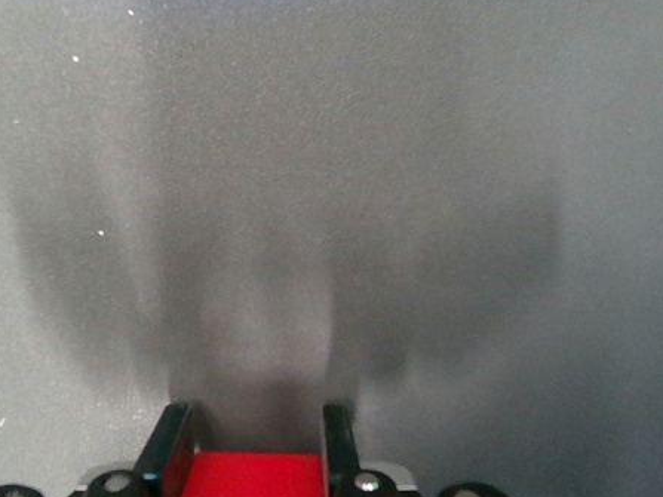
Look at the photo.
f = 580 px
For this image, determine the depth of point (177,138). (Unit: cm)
Approximately 14.2 centimetres.
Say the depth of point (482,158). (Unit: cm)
It's about 15.5 centimetres away.
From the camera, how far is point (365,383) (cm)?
Roughly 16.3 centimetres.
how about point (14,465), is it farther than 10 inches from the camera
no
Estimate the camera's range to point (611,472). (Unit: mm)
About 181 millimetres from the camera.
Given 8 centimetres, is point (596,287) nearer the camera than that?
no
